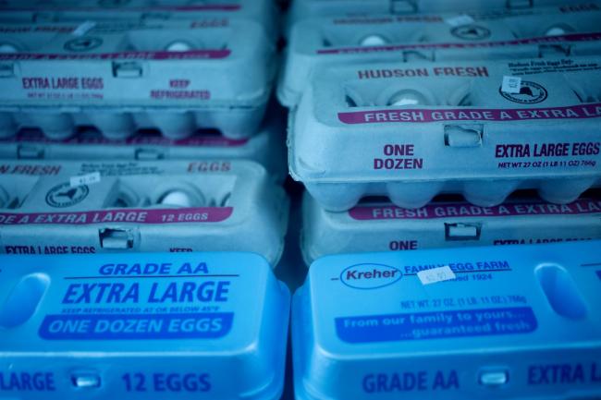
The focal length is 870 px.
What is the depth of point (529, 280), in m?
0.54
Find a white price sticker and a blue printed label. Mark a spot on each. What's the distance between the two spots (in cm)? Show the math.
White price sticker: at (435, 275), depth ~ 55.1 cm
Blue printed label: at (436, 325), depth ~ 51.8 cm
Gap in the image plane ~ 2.7 cm
Depth gap = 55.1 - 51.8 = 3.3 cm
Distance = sqrt(gap in the image plane**2 + depth gap**2) = sqrt(2.7**2 + 3.3**2) = 4.3 cm
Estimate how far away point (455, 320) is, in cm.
52.0
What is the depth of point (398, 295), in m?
0.54
